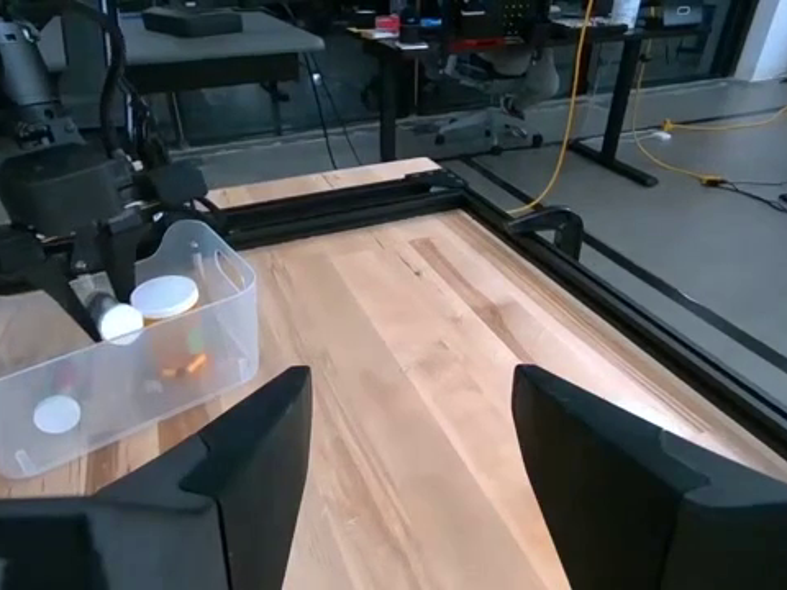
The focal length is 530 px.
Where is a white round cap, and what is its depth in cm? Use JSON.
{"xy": [164, 297], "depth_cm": 36.4}
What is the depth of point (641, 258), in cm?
225.4
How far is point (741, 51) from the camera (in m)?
4.676
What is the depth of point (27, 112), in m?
0.268
